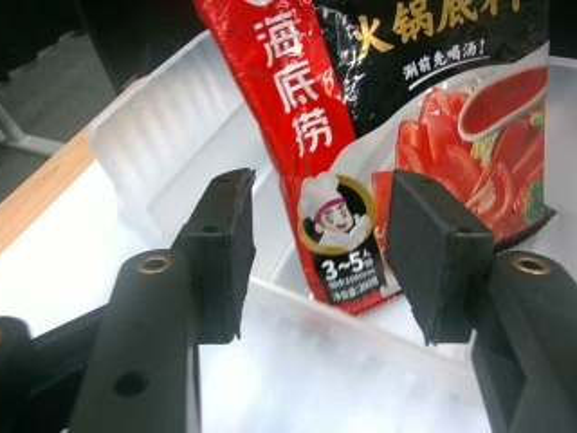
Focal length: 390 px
What is the depth value of the soup-base packet seen at [421, 136]?
(1) 17 cm
(2) 9 cm
-> 1
The soup-base packet seen at [421, 136] from the spot at [87, 208], distance?
(1) 57 cm
(2) 26 cm
-> 2
Calculate the distance from the spot at [92, 269] to the spot at [181, 24].
(1) 247 cm
(2) 129 cm
-> 2
